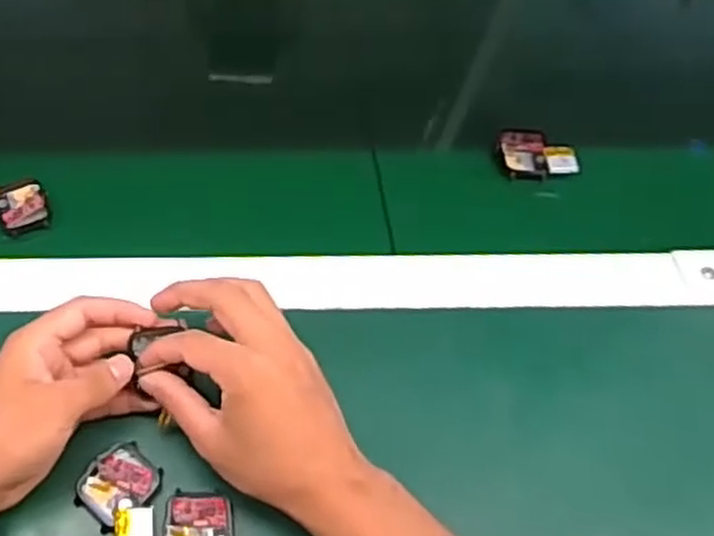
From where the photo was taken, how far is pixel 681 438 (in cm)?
53.1

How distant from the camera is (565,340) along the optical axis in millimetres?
551

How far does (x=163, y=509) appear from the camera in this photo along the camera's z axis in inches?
17.17

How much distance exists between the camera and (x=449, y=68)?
1250mm

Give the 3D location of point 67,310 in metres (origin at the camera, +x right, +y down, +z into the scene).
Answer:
(-0.165, 0.025, 0.417)

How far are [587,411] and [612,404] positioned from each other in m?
0.015

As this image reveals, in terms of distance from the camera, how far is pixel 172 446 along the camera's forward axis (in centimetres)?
46.1

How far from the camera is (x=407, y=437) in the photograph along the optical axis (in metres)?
0.512

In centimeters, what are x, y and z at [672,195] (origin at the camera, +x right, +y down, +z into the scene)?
(21.6, -5.5, 64.3)

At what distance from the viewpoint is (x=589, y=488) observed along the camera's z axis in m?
0.512

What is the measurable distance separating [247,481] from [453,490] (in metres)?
0.150

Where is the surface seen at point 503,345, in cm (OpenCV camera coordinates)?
(8.5, 4.9, 54.5)

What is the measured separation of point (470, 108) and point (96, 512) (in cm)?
72.2

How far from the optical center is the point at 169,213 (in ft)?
2.048

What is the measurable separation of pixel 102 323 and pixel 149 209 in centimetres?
21.1

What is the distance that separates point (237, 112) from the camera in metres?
1.325

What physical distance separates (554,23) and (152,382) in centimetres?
58.5

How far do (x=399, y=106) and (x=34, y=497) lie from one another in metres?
0.992
